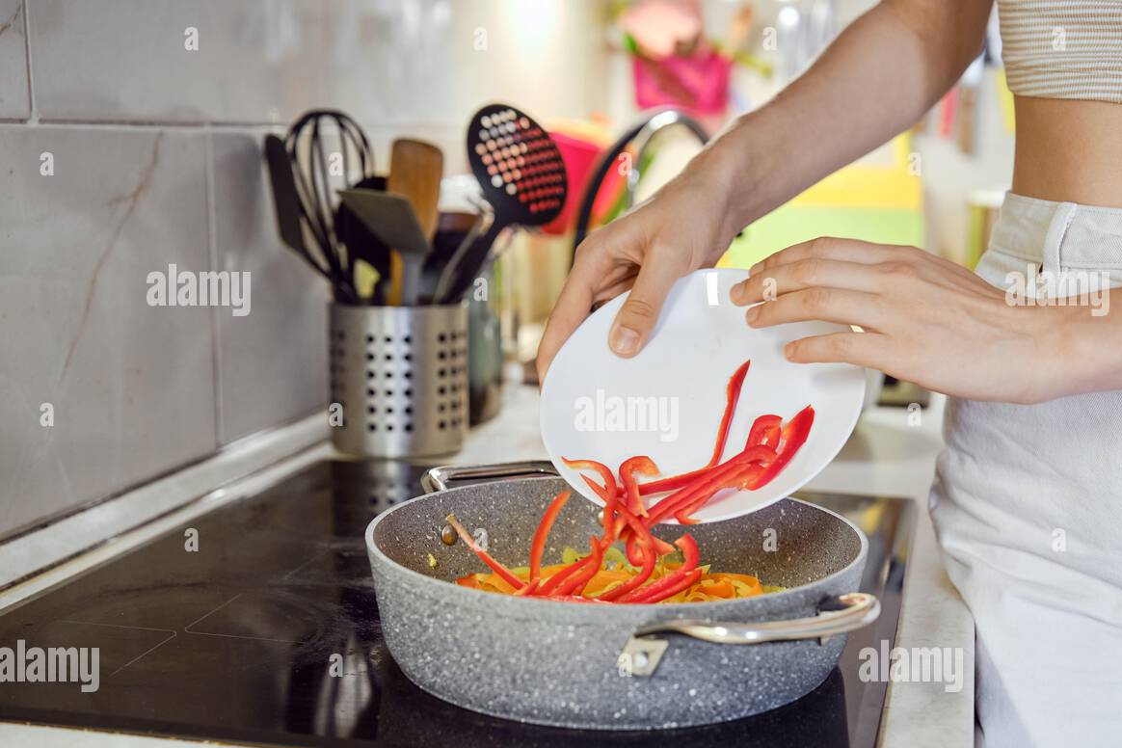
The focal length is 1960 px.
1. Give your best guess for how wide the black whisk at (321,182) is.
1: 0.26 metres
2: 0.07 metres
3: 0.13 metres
2
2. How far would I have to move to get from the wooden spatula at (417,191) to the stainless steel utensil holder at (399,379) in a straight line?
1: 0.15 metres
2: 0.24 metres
1
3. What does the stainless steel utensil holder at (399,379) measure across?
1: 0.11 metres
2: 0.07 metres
1
